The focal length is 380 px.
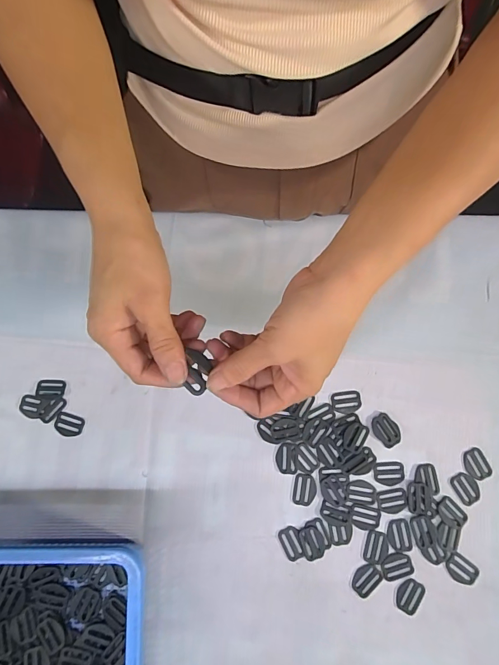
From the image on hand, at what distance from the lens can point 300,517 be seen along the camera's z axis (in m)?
0.396

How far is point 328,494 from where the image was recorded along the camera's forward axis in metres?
0.397

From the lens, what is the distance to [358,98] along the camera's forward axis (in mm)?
291

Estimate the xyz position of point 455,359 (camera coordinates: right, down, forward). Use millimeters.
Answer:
(235, 32, 431)

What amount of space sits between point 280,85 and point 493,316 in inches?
13.51

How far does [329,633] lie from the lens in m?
0.371

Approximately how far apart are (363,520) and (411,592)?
81mm

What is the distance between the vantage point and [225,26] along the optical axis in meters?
0.242

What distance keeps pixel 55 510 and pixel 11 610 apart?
3.88 inches

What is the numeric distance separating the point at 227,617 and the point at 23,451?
0.927 ft

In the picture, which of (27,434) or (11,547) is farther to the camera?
(27,434)

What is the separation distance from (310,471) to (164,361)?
0.800ft

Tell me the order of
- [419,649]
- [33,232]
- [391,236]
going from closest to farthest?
1. [391,236]
2. [419,649]
3. [33,232]

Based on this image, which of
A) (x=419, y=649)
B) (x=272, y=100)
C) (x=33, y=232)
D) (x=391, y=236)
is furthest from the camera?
(x=33, y=232)

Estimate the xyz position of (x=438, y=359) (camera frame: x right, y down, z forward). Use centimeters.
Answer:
(21.5, 3.2, 42.9)

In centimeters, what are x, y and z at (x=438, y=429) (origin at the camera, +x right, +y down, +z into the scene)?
(20.9, 10.8, 41.3)

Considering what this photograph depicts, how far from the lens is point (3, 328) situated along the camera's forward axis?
0.452 meters

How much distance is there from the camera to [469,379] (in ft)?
1.394

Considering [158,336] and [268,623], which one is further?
[268,623]

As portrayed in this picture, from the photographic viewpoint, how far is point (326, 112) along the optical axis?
0.958 feet

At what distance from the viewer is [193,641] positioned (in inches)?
14.66

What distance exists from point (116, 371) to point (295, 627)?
12.93 inches

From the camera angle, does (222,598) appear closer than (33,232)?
Yes
